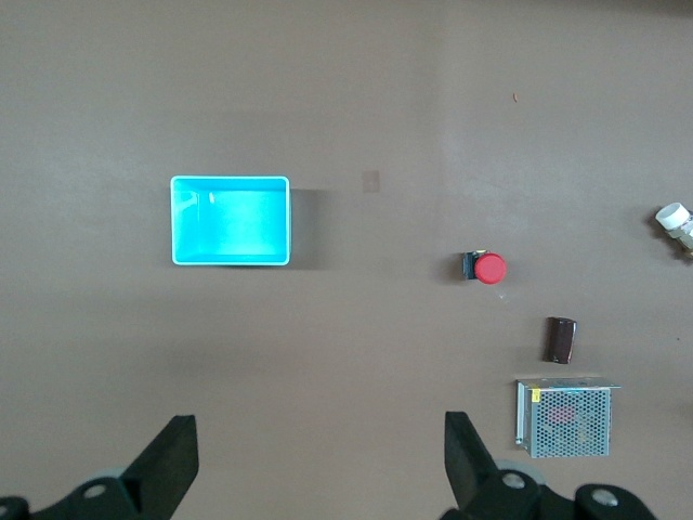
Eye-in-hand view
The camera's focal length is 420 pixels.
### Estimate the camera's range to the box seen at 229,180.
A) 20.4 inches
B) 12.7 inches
A) 20.4 inches

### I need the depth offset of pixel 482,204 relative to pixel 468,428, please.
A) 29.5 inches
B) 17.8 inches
B) 17.8 inches

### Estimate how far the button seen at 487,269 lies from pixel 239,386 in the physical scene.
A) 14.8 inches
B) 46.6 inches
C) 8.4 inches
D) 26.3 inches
A) 14.8 inches

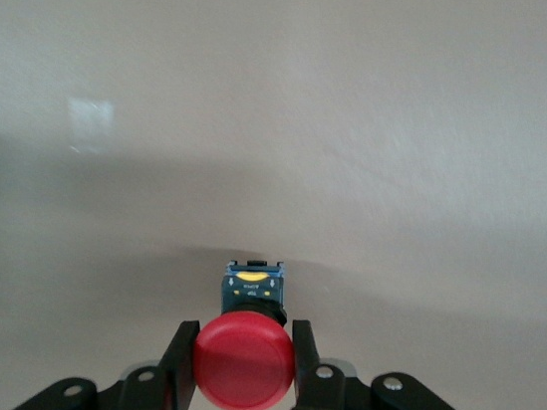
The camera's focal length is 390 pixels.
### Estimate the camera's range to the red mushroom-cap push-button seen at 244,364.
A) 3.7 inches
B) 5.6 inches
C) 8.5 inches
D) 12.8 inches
B) 5.6 inches

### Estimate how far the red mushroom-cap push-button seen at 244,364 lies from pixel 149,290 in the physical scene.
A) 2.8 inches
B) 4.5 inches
B) 4.5 inches

